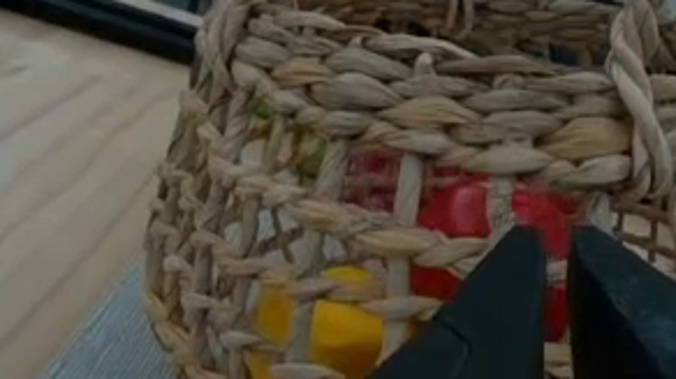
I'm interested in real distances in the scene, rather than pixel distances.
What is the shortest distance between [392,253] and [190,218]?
6.4 centimetres

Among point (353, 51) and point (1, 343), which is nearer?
point (353, 51)

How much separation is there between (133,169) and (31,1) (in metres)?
0.309

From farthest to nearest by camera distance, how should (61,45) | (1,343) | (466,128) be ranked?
(61,45)
(1,343)
(466,128)

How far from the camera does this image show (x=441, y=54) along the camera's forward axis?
0.519ft

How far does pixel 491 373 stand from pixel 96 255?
0.405m

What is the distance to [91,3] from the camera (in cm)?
80.2

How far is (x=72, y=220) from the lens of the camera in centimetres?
46.9

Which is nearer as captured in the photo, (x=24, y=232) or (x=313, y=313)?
(x=313, y=313)

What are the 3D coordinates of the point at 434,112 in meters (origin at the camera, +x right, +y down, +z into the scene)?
(0.020, -0.016, 0.155)

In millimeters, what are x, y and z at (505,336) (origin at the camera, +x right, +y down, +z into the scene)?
(16, 14, 70)

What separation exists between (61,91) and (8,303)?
0.278 metres

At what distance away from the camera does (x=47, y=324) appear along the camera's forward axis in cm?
38.4

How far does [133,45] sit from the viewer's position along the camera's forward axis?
76.4cm

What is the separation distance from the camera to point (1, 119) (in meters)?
0.559

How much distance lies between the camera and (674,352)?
2.55 inches

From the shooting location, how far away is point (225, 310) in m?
0.189

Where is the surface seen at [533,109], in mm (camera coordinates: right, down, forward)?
(41, -16, 151)

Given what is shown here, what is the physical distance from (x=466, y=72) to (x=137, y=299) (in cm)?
30.0

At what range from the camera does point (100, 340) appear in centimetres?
38.1

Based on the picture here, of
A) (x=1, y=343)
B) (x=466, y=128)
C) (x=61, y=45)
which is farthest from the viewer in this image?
(x=61, y=45)

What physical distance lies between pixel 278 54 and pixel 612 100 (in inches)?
2.91
